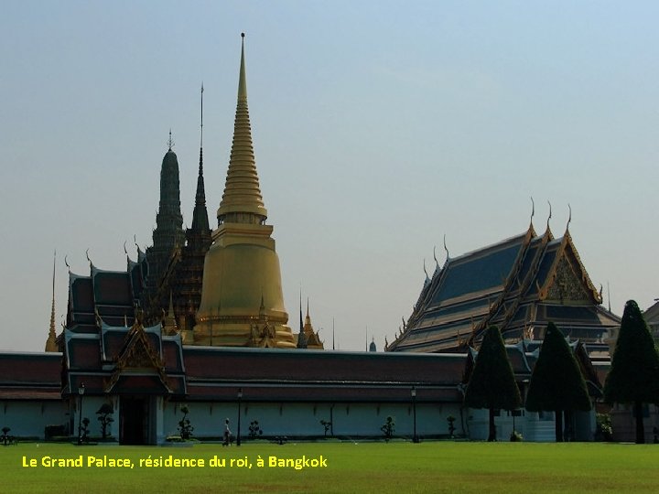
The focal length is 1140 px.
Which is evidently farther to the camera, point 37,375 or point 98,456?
point 37,375

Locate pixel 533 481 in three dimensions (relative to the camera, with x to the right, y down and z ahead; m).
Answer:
(3.51, 4.05, 19.61)

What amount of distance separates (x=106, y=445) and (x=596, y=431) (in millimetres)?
26745

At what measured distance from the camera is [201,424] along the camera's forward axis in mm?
54688

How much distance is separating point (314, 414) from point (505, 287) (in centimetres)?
2617

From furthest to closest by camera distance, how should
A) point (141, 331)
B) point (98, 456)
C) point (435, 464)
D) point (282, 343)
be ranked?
point (282, 343) > point (141, 331) > point (98, 456) > point (435, 464)

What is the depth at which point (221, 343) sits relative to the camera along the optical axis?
73938mm

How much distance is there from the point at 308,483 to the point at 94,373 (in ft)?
114

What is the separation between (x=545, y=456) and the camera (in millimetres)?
30797

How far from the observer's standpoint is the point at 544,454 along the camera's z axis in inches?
1299

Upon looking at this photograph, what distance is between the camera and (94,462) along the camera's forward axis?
1119 inches

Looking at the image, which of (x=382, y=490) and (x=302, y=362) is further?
(x=302, y=362)

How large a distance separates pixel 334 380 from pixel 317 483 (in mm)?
39295

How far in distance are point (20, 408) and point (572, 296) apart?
3991 cm

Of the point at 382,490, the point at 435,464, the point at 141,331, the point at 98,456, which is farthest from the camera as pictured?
the point at 141,331

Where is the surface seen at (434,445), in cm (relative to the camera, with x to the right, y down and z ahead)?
(414, 786, 4488)

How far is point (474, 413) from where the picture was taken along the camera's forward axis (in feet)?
193

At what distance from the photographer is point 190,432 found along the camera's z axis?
5341 cm

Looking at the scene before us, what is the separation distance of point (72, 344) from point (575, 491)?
39308mm

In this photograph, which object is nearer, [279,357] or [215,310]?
[279,357]

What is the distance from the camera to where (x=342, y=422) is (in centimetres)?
5741

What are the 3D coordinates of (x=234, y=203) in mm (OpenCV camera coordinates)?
(-6468, -2969, 77625)

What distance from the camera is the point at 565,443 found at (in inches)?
1928
